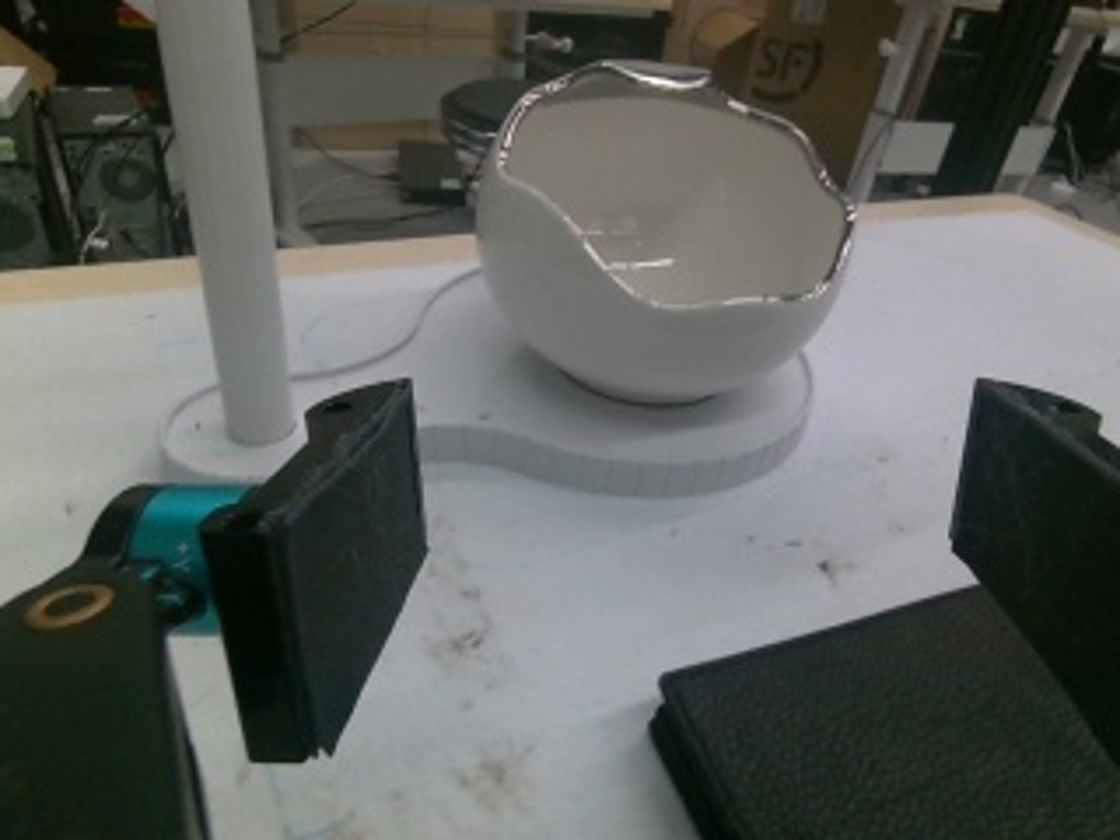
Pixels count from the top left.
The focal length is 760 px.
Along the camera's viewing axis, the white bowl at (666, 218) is 32.8 centimetres out.
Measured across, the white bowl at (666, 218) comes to 12.3 centimetres.
